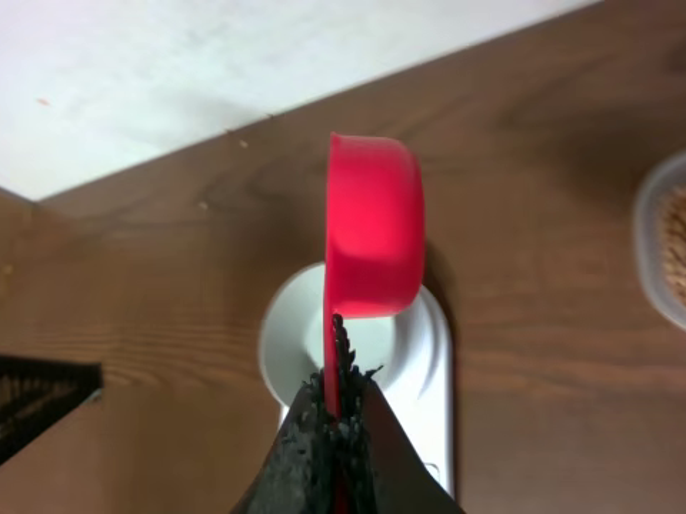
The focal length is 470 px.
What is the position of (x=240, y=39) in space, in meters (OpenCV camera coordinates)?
(-0.111, -0.238, 0.499)

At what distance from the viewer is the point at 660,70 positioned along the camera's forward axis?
380 mm

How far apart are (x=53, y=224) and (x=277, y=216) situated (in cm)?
54.7

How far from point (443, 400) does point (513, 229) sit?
155 mm

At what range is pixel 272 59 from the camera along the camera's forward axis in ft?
1.719

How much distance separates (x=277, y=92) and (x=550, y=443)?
1.555ft

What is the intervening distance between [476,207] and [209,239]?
341 mm

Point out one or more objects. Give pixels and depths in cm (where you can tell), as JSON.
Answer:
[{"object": "bowl", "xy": [295, 336], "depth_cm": 40.1}, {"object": "clear plastic tub", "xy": [652, 214]}, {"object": "scale", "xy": [436, 363], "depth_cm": 36.3}, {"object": "scoop", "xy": [372, 222]}]

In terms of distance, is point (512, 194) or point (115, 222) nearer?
point (512, 194)

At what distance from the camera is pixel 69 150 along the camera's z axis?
2.419 feet

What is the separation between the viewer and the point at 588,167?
0.382 metres

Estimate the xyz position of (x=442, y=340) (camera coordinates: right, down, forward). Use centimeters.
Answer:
(7.8, 6.6, 37.0)

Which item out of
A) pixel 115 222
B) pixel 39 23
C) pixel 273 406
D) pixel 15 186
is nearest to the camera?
pixel 273 406

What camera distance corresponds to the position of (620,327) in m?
0.332

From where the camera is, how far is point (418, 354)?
36.0 centimetres

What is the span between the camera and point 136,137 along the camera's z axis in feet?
2.256

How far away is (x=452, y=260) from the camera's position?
414 millimetres

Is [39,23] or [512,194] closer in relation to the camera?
[512,194]
